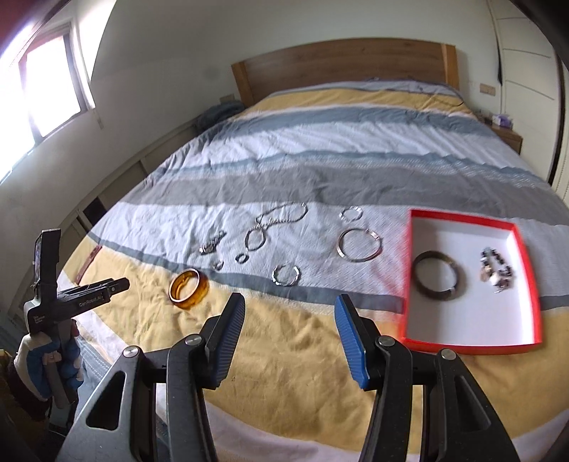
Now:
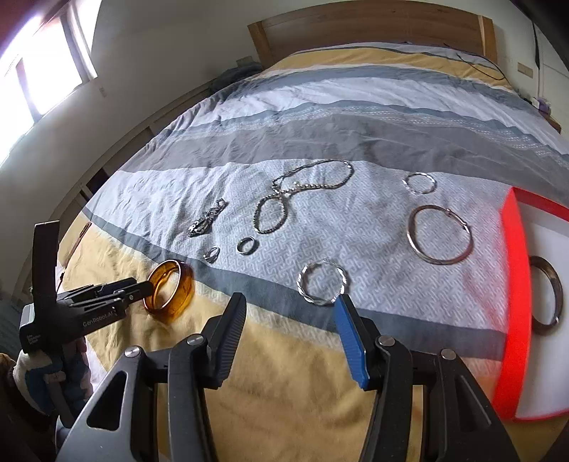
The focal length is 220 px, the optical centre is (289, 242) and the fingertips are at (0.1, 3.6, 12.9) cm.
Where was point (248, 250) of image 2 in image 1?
[242, 261]
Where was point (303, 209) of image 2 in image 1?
[275, 235]
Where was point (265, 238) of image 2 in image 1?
[252, 253]
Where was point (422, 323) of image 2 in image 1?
[341, 292]
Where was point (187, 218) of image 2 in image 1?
[196, 242]
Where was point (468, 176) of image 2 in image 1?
[388, 205]
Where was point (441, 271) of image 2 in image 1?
[357, 265]
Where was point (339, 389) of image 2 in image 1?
[297, 328]
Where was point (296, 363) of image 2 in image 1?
[272, 315]
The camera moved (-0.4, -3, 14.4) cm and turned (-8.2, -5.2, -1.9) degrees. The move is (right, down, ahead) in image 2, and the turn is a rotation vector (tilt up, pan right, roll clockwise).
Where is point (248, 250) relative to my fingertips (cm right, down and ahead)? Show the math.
Same point in image 1: (242, 261)
Lens distortion: small
With the camera's turn undone = (242, 261) rotated by (8.2, 5.2, 1.9) degrees = (263, 228)
Parallax in y = 228 - 250 = -22 px
Pixels from centre = 228 - 242 = -14 px
Depth = (focal length × move down - pixels from centre × move ahead) / parallax = (220 × (-3) - (-14) × 14.4) / (-22) = (-660 - (-201.6)) / (-22) = -458.4 / (-22) = 20.8 cm
Right of the camera = (x - centre x) × depth / focal length = (248 - 289) × 20.8 / 220 = -3.9 cm
Down from the camera = (y - centre y) × depth / focal length = (250 - 242) × 20.8 / 220 = 0.8 cm
From the fingertips = (right, down, depth) - fingertips = (-3.9, 0.8, 20.8) - (0.1, 3.6, 12.9) = (-4.0, -2.8, 7.9) cm
Between the fingers? no
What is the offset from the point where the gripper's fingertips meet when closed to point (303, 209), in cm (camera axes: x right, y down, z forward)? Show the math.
Same point in image 1: (275, 235)
Lens distortion: small
With the camera's turn undone = (275, 235) rotated by (8.2, 5.2, 1.9) degrees = (296, 203)
Parallax in x = 296 - 303 = -7 px, too small to triangulate
Depth by eye ≈ 23.1 cm
Right of the camera = (x - centre x) × depth / focal length = (303 - 289) × 23.1 / 220 = 1.5 cm
Down from the camera = (y - centre y) × depth / focal length = (209 - 242) × 23.1 / 220 = -3.5 cm
From the fingertips = (right, down, depth) - fingertips = (1.5, -3.5, 23.1) - (0.1, 3.6, 12.9) = (1.4, -7.1, 10.2) cm
Between the fingers? no
